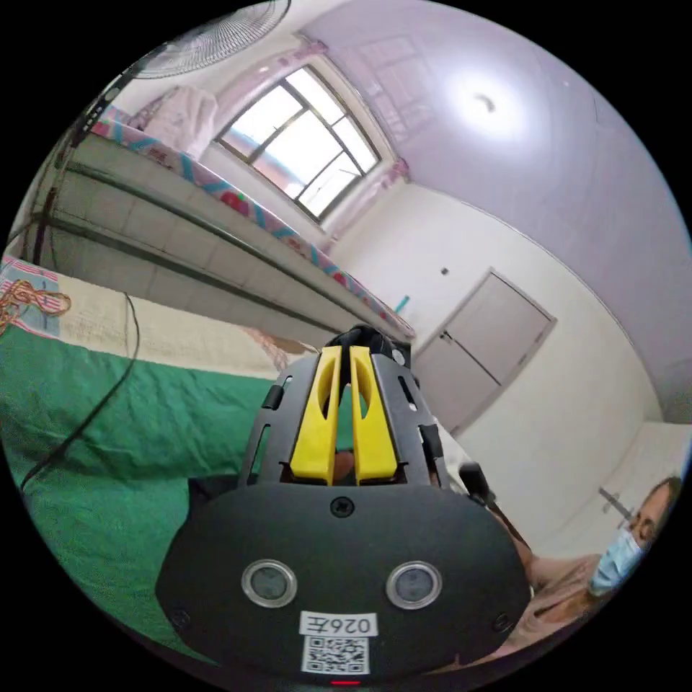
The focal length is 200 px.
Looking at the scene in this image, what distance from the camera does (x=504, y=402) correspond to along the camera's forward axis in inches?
79.21

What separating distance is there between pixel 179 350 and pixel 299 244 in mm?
894

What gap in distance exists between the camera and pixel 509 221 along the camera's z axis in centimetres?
219.2

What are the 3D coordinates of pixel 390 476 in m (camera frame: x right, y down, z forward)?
(0.014, 0.043, 0.062)

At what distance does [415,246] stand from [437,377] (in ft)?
6.86

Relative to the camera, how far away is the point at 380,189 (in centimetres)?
294.8

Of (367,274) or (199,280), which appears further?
(367,274)

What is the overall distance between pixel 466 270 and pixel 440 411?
2023mm

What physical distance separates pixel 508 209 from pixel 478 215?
21.73 inches

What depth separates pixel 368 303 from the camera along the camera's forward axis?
5.758ft

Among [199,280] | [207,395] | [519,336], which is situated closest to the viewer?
[207,395]

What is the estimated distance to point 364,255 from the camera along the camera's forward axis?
11.001 feet

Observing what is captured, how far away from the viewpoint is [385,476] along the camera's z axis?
6.2cm

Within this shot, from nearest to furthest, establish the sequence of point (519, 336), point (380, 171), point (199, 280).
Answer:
point (199, 280)
point (519, 336)
point (380, 171)

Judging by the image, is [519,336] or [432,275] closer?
[519,336]

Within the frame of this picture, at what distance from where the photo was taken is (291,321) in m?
1.39

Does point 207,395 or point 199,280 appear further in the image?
point 199,280

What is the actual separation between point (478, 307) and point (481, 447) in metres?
1.82

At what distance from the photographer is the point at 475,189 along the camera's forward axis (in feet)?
7.15

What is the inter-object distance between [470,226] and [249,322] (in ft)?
11.16

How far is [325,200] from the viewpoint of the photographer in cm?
291.1

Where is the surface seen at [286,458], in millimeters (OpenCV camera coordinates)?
(-22, 37, 64)

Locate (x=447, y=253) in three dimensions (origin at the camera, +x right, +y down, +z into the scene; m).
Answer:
(1.493, -1.514, 2.667)
